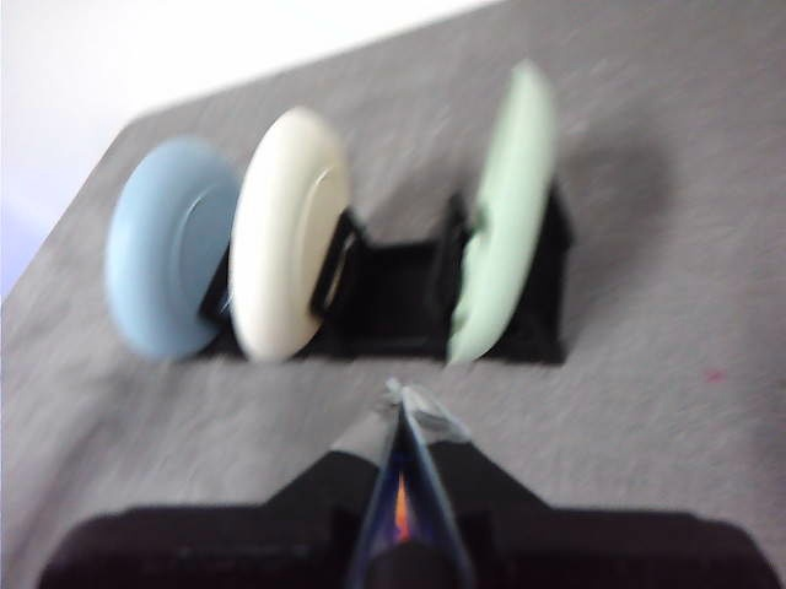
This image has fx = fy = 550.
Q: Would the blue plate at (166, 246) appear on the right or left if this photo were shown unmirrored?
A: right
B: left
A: B
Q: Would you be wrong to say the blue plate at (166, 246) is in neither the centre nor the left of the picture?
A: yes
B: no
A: A
